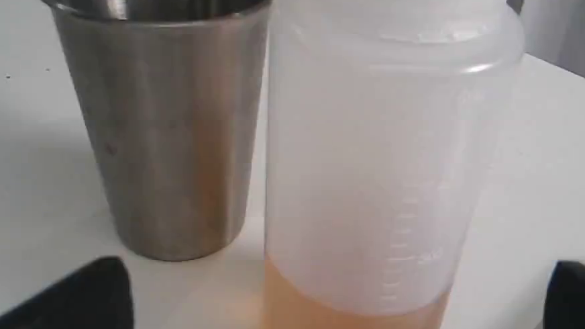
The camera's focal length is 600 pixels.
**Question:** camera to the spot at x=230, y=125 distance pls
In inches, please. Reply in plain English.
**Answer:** Close to 9.2 in.

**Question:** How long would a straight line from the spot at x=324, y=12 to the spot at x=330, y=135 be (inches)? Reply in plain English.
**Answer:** Looks like 1.2 in.

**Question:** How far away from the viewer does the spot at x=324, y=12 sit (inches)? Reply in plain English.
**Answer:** Close to 5.7 in.

